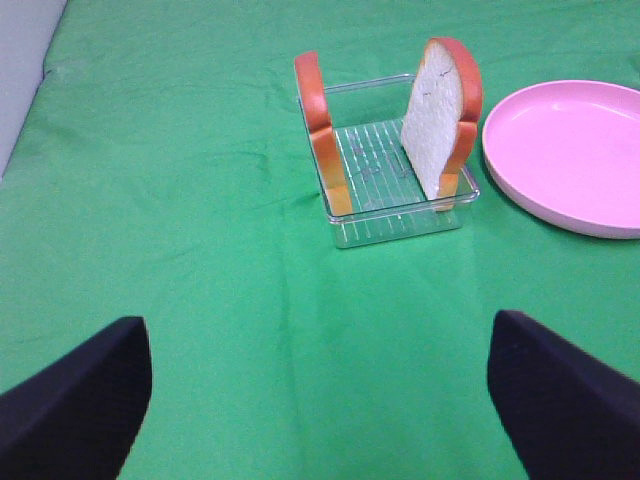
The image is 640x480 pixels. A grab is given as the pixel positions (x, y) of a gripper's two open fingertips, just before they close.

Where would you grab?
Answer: [[276, 108], [355, 118]]

